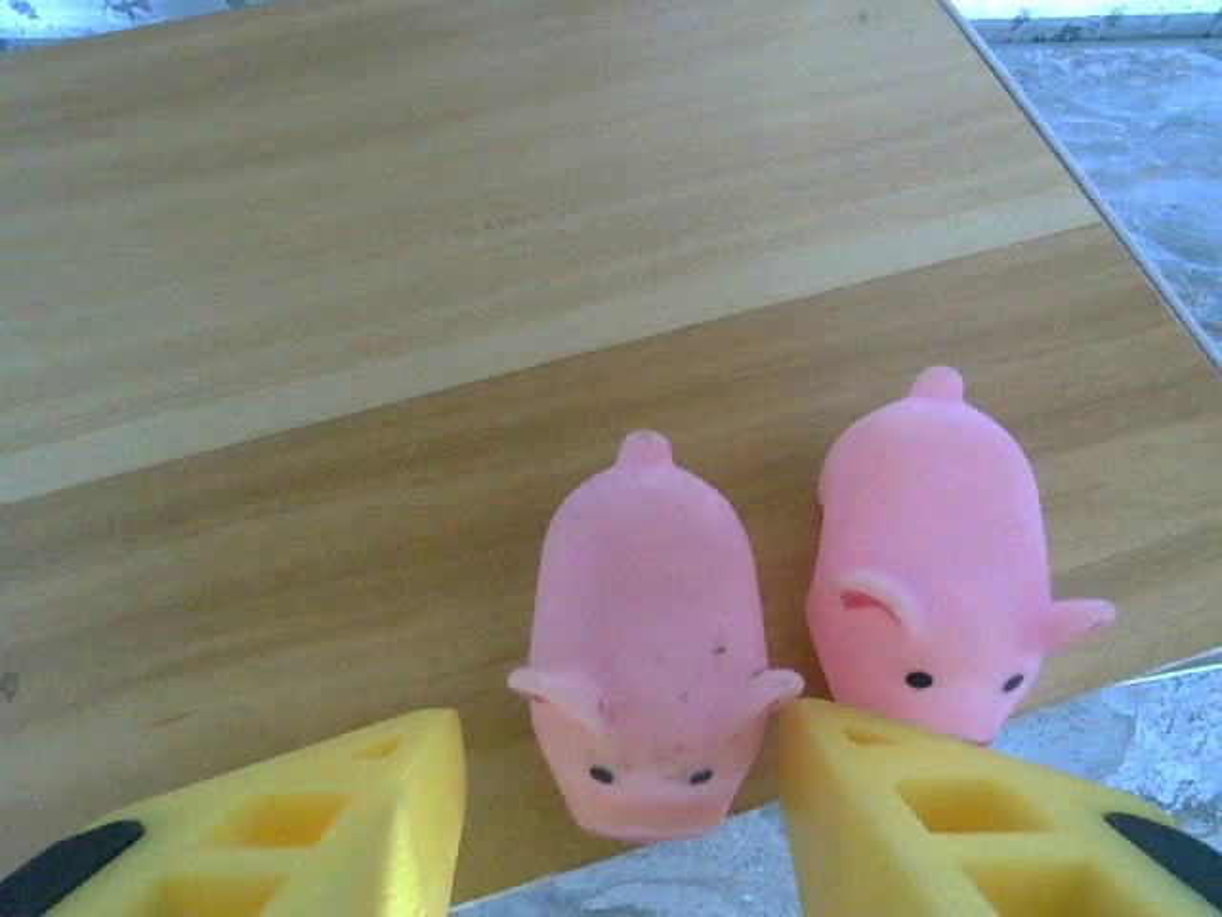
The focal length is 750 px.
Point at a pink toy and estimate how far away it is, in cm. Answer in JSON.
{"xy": [652, 686], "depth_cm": 8.4}
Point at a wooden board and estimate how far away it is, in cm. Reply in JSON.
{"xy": [358, 272], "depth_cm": 14.3}
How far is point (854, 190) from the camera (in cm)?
15.1
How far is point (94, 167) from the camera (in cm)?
15.6
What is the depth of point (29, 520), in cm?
12.3
